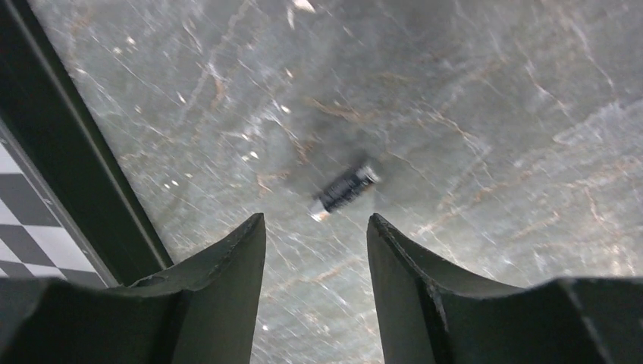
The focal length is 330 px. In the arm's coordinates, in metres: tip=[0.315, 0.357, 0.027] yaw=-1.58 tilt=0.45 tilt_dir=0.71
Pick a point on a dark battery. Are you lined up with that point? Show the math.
Dark battery: pixel (360, 177)
Spot straight below the gripper: (326, 200)
Gap right in the picture ≈ 0.016 m
Gap up in the picture ≈ 0.016 m
Picture right, in the arm's axes = (cos(yaw), sin(yaw)) = (cos(-1.58), sin(-1.58)) = (-0.009, -1.000)
Picture up, in the arm's axes = (-sin(yaw), cos(yaw)) = (1.000, -0.009)
Move = gap right * picture right + gap up * picture up = 0.016 * (-0.009, -1.000) + 0.016 * (1.000, -0.009) = (0.016, -0.016) m
Goal = tip + move = (0.315, 0.357) + (0.016, -0.016) = (0.331, 0.341) m
Distance to move = sqrt(0.016^2 + (-0.016)^2) = 0.023 m
Lined up (within 0.02 m)? 0.023 >= 0.02, so no
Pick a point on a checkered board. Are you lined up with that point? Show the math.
Checkered board: pixel (41, 252)
Spot straight below the gripper: (326, 200)
Gap right in the picture ≈ -0.178 m
Gap up in the picture ≈ -0.054 m
Picture right, in the arm's axes = (cos(yaw), sin(yaw)) = (cos(-1.58), sin(-1.58)) = (-0.009, -1.000)
Picture up, in the arm's axes = (-sin(yaw), cos(yaw)) = (1.000, -0.009)
Move = gap right * picture right + gap up * picture up = -0.178 * (-0.009, -1.000) + (-0.054) * (1.000, -0.009) = (-0.052, 0.178) m
Goal = tip + move = (0.315, 0.357) + (-0.052, 0.178) = (0.263, 0.535) m
Distance to move = sqrt((-0.052)^2 + 0.178^2) = 0.185 m
Lined up (within 0.02 m)? 0.185 >= 0.02, so no
